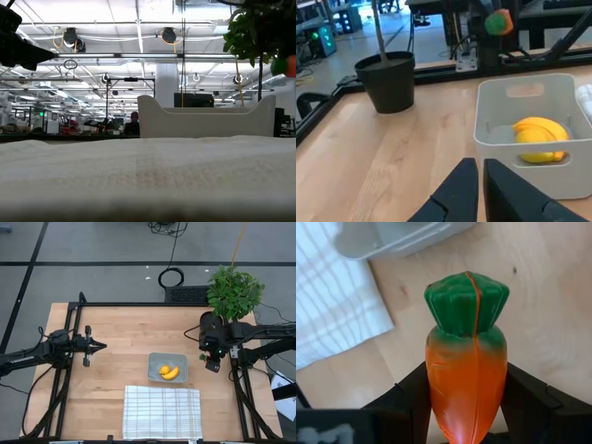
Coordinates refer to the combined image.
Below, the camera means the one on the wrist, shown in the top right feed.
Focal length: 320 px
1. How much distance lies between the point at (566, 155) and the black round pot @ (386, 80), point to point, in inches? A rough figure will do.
14 in
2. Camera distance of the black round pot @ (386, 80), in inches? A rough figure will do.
24 in
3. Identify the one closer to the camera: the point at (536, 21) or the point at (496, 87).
The point at (496, 87)
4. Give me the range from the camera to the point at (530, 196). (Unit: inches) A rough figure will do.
3 in
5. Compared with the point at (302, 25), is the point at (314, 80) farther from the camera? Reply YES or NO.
NO
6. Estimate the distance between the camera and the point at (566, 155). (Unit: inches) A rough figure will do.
14 in
